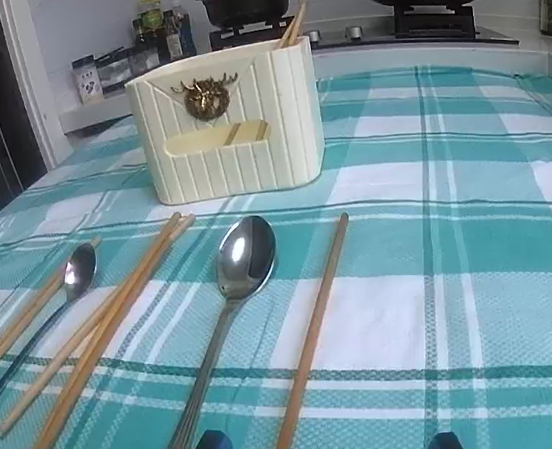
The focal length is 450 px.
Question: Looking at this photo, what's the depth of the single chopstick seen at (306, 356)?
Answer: 0.209 metres from the camera.

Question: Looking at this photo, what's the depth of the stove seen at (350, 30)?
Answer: 0.866 metres from the camera.

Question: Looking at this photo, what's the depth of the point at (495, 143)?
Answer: 0.418 metres from the camera.

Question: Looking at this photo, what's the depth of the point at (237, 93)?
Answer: 0.358 metres from the camera.

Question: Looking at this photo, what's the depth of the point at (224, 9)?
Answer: 1.000 metres from the camera.

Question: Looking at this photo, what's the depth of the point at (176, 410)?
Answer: 0.198 metres from the camera.

